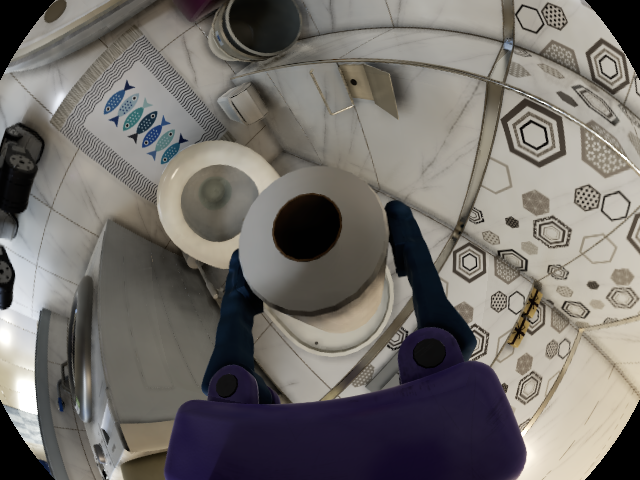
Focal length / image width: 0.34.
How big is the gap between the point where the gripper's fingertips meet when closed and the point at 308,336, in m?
0.527

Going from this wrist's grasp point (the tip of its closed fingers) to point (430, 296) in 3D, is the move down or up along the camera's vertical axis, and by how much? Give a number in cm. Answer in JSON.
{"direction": "down", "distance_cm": 1.7}

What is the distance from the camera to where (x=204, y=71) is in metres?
0.576

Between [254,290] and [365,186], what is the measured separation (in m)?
0.078

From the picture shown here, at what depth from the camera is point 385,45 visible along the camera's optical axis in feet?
1.017

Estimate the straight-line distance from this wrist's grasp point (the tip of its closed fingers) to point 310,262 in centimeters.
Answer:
3.9

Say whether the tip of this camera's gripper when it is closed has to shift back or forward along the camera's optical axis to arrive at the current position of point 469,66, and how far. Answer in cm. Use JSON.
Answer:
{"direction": "forward", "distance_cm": 6.3}

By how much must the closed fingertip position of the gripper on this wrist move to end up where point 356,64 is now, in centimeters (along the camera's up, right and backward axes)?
(34.5, 7.2, -18.3)

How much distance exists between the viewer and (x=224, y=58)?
55.8 cm

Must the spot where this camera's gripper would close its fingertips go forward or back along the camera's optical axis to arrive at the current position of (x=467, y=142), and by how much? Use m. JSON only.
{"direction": "forward", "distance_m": 0.172}

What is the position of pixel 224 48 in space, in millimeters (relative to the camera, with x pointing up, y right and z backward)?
(628, -313, -458)

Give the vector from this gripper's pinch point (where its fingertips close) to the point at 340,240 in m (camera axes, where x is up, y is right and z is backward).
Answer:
(0.002, 0.010, 0.037)

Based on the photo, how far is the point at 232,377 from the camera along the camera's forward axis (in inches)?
2.28

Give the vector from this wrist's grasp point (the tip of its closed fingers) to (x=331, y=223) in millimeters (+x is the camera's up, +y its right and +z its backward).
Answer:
(13, 8, -2)

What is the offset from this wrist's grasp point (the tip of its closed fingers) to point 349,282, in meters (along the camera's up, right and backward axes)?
(-0.015, 0.013, 0.047)

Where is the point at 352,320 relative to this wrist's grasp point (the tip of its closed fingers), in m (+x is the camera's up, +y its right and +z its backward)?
(-0.045, 0.020, 0.014)

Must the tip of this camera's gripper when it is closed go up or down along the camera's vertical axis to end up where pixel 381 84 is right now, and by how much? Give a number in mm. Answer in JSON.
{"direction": "up", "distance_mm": 279}

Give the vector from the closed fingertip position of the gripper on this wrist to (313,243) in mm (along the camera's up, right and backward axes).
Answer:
(0, -4, -25)

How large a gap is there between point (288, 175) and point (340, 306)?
0.086 meters

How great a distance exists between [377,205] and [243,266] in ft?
0.244
